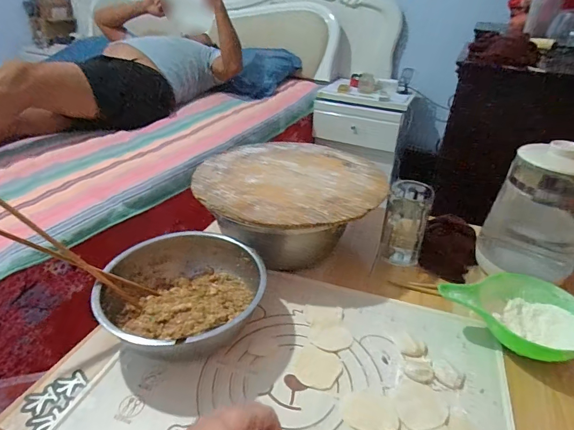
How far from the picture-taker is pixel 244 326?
0.560 metres

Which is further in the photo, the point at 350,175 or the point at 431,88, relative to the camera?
the point at 431,88

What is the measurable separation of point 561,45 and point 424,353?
3.197 feet

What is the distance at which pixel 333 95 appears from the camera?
1.909 metres

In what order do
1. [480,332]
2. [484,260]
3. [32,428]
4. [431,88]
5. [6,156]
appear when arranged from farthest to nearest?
1. [431,88]
2. [6,156]
3. [484,260]
4. [480,332]
5. [32,428]

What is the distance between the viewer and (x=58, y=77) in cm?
118.6

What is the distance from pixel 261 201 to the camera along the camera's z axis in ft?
2.068

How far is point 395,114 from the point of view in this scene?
1777mm

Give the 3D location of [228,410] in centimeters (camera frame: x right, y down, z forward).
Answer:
(-5.3, 17.7, 34.3)

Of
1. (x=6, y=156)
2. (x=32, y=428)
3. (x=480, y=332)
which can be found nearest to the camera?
(x=32, y=428)

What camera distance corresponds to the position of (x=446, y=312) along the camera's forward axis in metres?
0.598

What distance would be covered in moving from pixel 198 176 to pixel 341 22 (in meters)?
1.757

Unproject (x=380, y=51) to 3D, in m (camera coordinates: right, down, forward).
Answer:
(0.508, -0.895, 2.075)

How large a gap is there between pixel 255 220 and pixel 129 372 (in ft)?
0.880

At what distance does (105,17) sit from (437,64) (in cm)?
160.8

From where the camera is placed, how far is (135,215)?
3.299 feet

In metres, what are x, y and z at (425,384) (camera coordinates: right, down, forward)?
(0.176, 0.216, 0.485)

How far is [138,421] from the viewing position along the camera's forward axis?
43.9cm

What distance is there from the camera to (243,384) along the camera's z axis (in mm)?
483

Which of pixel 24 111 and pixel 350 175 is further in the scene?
pixel 24 111

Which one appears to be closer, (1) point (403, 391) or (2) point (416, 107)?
(1) point (403, 391)

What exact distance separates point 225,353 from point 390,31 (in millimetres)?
1988

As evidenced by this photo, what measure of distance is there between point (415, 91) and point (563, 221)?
1.583 meters
